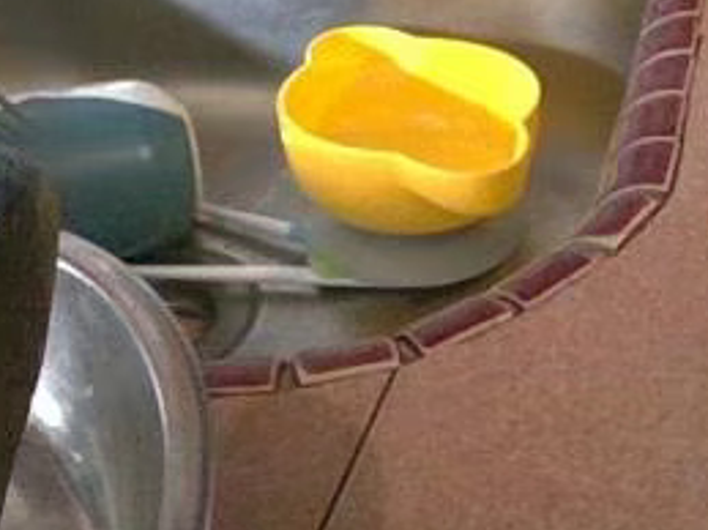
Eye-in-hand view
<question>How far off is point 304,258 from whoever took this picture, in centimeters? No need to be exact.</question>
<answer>49 cm</answer>
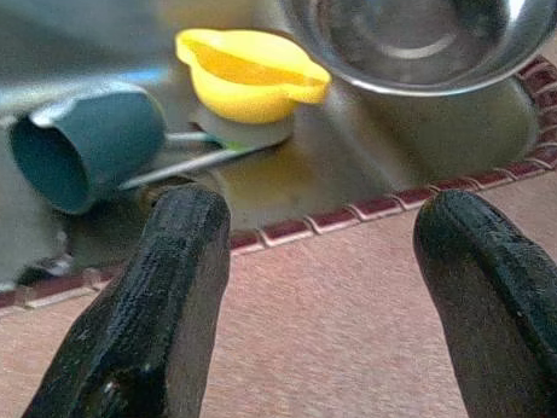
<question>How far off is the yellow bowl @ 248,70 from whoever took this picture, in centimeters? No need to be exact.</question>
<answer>44 cm</answer>
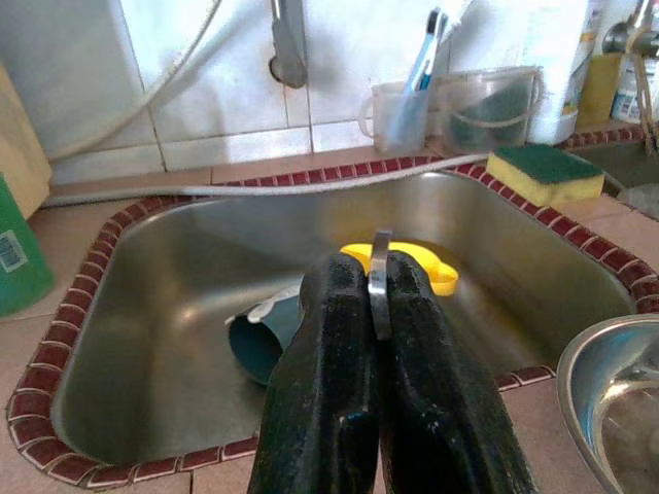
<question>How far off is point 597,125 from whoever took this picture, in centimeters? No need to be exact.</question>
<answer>61 cm</answer>
